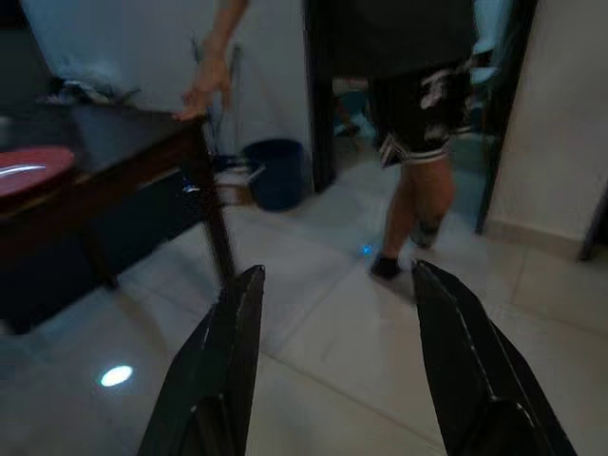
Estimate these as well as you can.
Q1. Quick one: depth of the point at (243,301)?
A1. 8.7 cm

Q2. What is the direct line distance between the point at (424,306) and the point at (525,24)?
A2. 135.1 cm

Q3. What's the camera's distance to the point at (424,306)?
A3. 10.2 cm

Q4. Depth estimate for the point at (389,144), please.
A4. 101.1 cm

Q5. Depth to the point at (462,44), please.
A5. 90.0 cm

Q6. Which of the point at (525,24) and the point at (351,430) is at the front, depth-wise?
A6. the point at (351,430)

